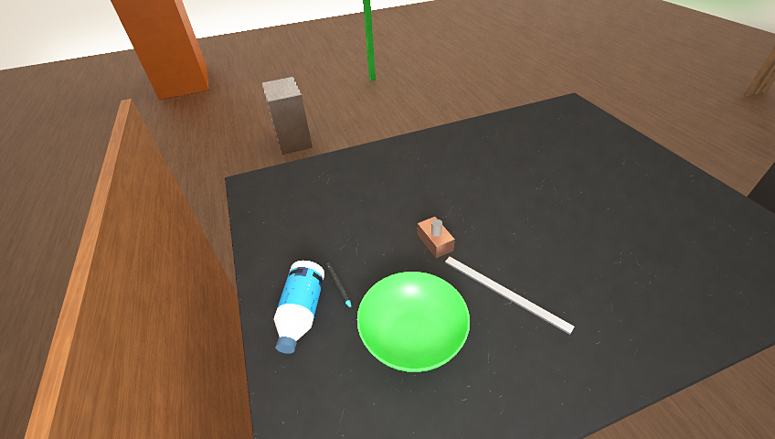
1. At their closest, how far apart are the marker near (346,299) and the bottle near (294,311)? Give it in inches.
0.7 inches
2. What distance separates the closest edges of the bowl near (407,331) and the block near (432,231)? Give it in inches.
3.2 inches
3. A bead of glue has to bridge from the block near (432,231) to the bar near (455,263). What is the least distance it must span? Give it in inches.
0.5 inches
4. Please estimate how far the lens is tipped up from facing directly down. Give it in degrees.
46 deg
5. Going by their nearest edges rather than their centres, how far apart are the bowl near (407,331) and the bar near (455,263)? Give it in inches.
3.1 inches
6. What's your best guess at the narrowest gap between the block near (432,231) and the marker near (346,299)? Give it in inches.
7.5 inches
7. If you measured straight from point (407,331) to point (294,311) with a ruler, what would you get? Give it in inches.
7.4 inches
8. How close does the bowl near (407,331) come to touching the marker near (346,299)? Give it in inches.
1.6 inches
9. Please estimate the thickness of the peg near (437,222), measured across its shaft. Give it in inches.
0.8 inches
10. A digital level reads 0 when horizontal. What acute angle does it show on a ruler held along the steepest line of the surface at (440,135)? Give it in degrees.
0 deg
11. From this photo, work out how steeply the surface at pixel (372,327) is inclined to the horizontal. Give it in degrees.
42 deg
